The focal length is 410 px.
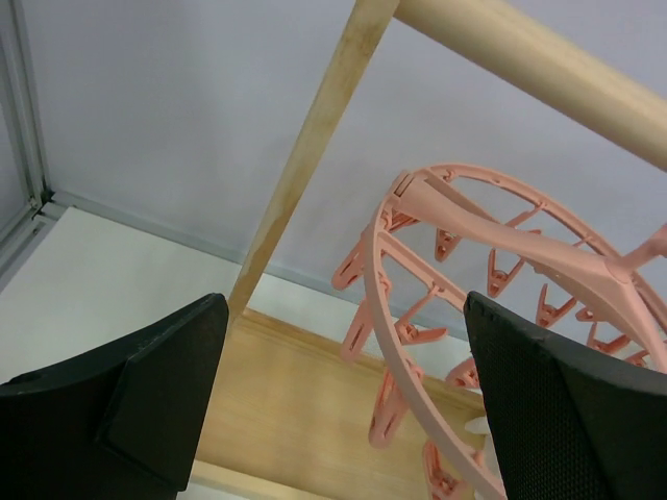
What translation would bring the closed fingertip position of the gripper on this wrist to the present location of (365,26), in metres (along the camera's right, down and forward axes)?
(0.011, -0.123, 0.039)

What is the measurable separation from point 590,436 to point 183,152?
624mm

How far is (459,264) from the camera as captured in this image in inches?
28.50

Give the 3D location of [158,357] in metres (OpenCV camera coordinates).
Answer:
(-0.044, 0.026, 0.099)

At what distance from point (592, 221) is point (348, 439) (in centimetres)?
49.8

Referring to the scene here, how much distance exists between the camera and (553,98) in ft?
0.671

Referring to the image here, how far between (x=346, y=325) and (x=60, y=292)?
454mm

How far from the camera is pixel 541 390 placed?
8.7 centimetres

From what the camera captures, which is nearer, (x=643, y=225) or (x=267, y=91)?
(x=267, y=91)

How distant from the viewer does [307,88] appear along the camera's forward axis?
0.506 meters

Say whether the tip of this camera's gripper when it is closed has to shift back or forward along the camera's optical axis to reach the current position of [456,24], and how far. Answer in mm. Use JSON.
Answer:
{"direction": "forward", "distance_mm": 37}

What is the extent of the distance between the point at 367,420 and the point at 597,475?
626 millimetres

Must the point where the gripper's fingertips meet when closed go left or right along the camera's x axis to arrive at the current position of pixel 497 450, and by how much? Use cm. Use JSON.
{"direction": "right", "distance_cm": 4.4}

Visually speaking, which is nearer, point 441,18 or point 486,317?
point 486,317

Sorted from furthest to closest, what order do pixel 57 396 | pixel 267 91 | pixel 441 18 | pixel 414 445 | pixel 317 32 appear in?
1. pixel 414 445
2. pixel 267 91
3. pixel 317 32
4. pixel 441 18
5. pixel 57 396

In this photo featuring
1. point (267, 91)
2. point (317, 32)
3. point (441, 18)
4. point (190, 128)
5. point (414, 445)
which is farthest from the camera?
point (414, 445)

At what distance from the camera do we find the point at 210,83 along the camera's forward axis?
20.30 inches

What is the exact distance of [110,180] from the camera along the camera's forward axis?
2.158 ft

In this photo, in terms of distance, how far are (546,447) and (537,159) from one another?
1.762ft

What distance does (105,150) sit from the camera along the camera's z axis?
24.14 inches

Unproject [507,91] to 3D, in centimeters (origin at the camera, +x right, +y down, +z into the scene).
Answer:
(20.0, -19.0, 48.1)

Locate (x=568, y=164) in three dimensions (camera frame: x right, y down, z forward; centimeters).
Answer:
(31.0, -11.7, 54.5)

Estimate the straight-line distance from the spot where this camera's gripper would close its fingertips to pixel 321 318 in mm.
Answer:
596

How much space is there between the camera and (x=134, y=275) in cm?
64.0

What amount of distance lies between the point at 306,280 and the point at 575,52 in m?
0.629

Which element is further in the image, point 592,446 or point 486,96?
point 486,96

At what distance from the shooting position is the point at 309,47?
469 mm
